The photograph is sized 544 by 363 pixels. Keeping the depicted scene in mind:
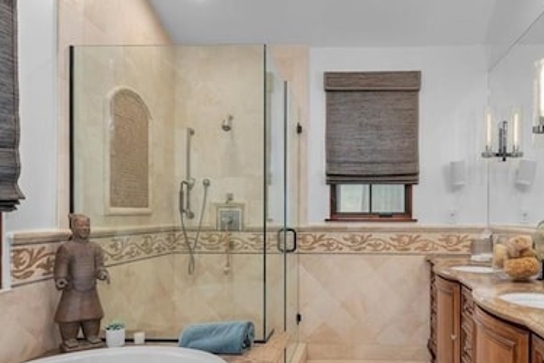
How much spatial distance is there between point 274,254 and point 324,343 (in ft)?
3.76

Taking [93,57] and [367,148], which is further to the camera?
[367,148]

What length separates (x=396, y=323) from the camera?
10.6 ft

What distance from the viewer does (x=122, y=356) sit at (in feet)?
6.29

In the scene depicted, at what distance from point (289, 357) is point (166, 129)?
1797mm

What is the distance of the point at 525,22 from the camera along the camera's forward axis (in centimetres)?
264

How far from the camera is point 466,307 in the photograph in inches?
82.2

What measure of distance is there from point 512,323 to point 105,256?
218 cm

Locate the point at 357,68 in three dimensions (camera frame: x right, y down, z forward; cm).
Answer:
(76, -96, 351)

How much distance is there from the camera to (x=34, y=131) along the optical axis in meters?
2.28

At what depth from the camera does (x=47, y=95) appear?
2.37m

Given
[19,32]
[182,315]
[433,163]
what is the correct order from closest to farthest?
[19,32] < [182,315] < [433,163]

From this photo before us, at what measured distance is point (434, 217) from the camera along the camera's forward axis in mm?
3288

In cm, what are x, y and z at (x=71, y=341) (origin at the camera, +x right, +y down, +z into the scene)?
(-97, 80, 215)

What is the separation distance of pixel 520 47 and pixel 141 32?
2757mm

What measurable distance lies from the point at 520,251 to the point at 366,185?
1.65m

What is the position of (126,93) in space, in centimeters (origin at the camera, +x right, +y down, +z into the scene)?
(-88, -54, 283)

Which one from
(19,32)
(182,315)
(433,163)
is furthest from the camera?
(433,163)

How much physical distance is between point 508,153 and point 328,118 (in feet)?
4.88

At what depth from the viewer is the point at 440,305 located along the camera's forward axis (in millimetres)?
2610

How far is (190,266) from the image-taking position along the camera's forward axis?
2809 mm

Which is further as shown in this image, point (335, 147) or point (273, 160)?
point (335, 147)

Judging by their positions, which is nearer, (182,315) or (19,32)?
(19,32)
